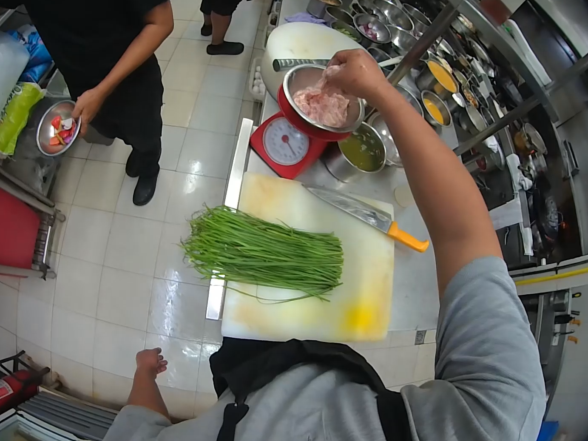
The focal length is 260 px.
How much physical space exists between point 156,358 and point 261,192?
49.5 cm

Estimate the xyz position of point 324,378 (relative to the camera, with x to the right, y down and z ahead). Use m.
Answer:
(0.049, 0.209, 0.302)

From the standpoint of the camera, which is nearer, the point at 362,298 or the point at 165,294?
the point at 362,298

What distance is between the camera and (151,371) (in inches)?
18.94

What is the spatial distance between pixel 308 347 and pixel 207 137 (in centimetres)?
142.4

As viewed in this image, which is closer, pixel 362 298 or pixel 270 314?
pixel 270 314

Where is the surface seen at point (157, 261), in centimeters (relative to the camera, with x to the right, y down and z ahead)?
(-69.0, 21.5, 119.8)

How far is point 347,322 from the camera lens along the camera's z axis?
533 mm

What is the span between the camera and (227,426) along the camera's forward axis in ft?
0.627

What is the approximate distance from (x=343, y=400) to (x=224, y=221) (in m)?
0.373

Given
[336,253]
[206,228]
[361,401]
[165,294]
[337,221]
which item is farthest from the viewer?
[165,294]

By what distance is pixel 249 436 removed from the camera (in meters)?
0.182

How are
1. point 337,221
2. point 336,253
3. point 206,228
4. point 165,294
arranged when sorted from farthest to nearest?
point 165,294, point 337,221, point 336,253, point 206,228

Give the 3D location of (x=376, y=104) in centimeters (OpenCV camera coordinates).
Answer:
(12.5, -16.7, 34.3)

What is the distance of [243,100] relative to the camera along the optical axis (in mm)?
1555

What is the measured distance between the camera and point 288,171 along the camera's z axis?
1.904 feet

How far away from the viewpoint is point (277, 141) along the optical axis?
22.02 inches

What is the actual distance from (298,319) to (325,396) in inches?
9.80

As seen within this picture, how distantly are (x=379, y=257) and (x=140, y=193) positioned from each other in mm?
1180

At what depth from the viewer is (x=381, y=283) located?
58.4 centimetres

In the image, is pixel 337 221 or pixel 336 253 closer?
pixel 336 253

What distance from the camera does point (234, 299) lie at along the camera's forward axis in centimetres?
47.5

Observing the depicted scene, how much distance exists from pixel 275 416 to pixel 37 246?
1605 millimetres
